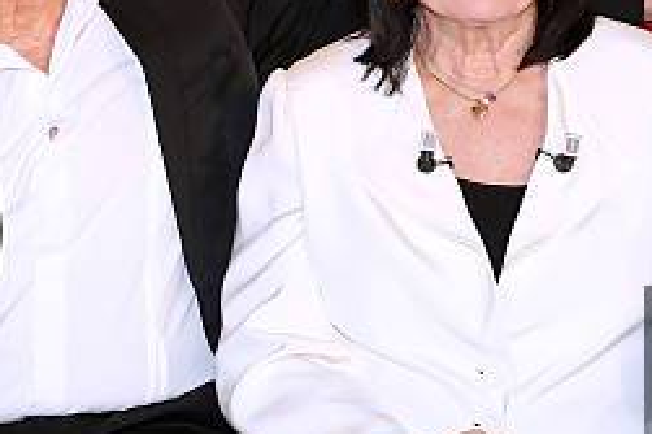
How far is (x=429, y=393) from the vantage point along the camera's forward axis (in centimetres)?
268

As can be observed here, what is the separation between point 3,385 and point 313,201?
0.41 metres

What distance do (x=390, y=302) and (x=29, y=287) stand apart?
41cm

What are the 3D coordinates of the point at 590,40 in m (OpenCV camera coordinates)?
(0.31, -0.21, 2.83)

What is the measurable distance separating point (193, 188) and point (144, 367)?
21 centimetres

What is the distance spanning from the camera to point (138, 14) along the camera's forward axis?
2.88 m

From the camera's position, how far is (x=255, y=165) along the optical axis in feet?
9.15

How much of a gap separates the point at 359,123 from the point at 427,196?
126 mm

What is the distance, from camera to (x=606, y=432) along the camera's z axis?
2.66m

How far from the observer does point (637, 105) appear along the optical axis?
109 inches

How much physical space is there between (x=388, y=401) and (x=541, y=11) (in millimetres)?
511

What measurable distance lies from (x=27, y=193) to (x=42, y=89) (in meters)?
0.13

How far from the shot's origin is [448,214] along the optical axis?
2.69 metres

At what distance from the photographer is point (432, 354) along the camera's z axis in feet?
8.84

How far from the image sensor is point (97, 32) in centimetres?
287

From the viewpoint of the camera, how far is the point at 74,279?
2.76 metres

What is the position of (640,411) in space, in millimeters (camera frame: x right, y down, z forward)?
(353, 219, 2674)

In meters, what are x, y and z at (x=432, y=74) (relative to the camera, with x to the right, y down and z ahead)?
(0.13, -0.17, 2.83)
